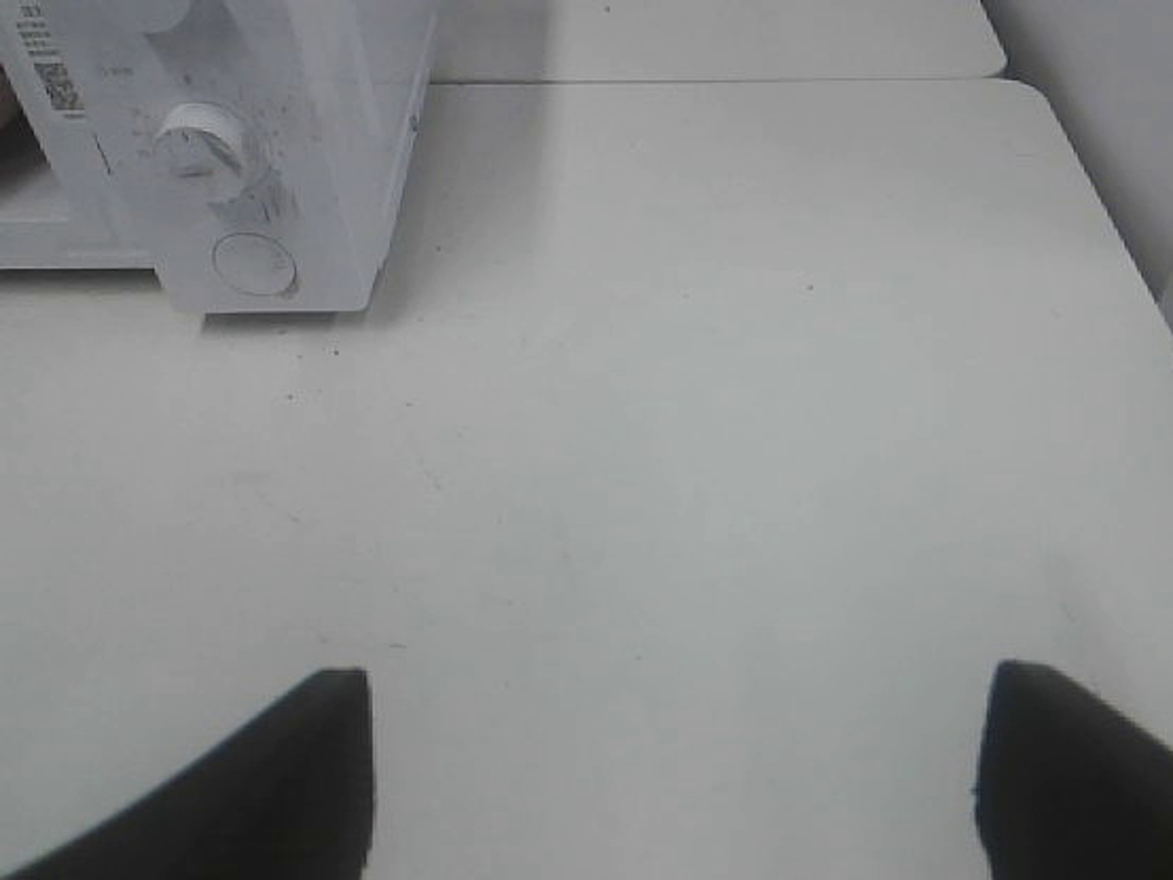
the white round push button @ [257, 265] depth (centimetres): 49.3
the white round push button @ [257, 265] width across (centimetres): 3.6
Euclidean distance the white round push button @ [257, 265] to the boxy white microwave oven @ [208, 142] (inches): 3.0
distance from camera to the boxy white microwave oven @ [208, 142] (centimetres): 42.7
